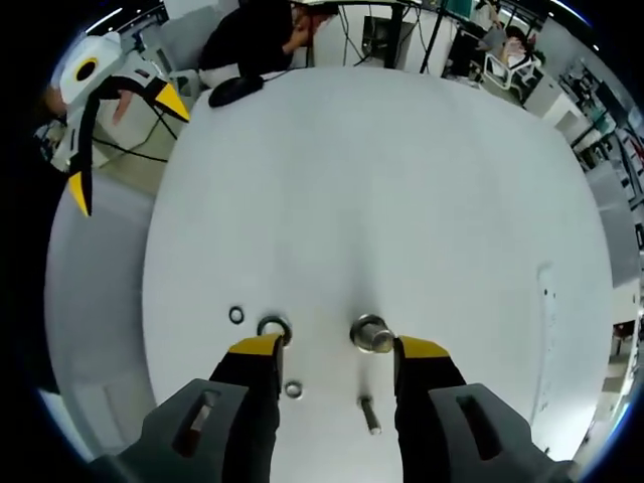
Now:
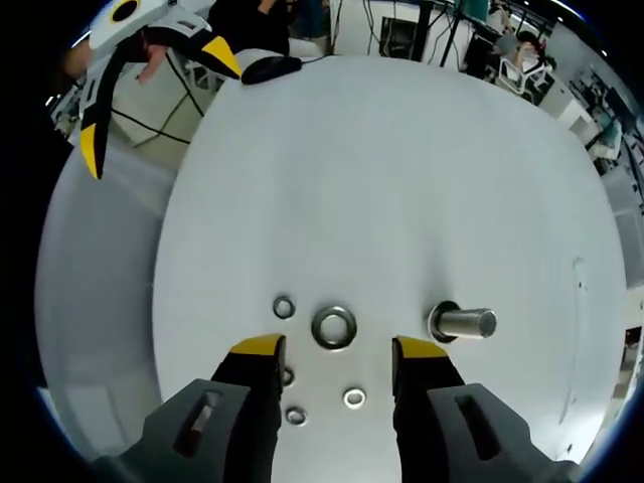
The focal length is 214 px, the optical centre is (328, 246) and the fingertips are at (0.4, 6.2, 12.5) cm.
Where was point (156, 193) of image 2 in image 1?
[139, 217]
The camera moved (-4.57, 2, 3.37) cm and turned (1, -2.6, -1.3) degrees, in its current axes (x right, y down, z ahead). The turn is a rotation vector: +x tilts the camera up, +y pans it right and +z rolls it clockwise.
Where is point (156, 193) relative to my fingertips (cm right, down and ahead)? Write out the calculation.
In image 1: (139, 217)
Lens distortion: too large to triangulate
Estimated depth ~ 20.0 cm
Right of the camera ~ -21.8 cm
Down from the camera ~ -6.7 cm
From the fingertips = (right, down, depth) - fingertips = (-21.8, -6.7, 20.0) - (0.4, 6.2, 12.5) = (-22.2, -12.9, 7.5) cm
Between the fingers? no
